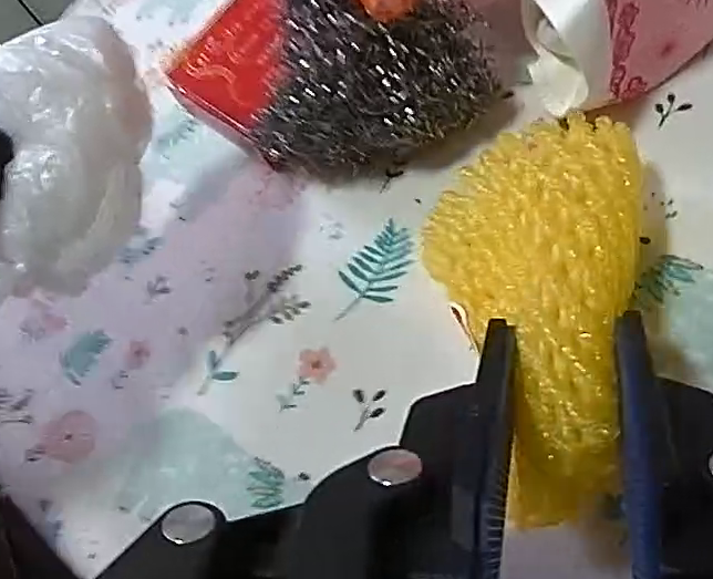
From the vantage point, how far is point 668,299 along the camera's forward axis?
0.140 metres

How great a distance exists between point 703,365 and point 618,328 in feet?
0.111

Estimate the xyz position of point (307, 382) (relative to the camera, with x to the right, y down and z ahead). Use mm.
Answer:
(-13, 24, 174)

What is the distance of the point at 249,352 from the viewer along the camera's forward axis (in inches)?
7.36

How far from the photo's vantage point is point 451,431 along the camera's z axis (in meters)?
0.096

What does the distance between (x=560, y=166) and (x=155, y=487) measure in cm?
13.7

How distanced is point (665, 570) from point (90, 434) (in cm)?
17.9

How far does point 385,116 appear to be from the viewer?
6.77 inches

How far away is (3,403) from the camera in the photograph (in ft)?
0.743

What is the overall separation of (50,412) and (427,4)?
176 mm

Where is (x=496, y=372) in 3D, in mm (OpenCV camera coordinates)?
(21, 13, 106)

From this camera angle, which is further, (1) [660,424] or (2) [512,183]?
(2) [512,183]

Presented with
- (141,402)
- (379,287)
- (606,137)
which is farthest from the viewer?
(141,402)

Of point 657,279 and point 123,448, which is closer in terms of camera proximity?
point 657,279

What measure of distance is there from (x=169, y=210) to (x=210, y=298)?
0.045 meters

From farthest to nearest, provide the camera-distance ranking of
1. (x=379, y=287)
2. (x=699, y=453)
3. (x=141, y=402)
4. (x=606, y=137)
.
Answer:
1. (x=141, y=402)
2. (x=379, y=287)
3. (x=606, y=137)
4. (x=699, y=453)

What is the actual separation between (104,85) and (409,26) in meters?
0.077

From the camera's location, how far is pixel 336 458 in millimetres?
161

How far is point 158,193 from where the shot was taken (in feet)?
0.781

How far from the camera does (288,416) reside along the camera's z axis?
172mm

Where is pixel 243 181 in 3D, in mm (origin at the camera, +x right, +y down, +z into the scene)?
(-38, -34, 220)

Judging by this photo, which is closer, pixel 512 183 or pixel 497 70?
pixel 512 183

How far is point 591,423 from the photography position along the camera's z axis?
0.107 m
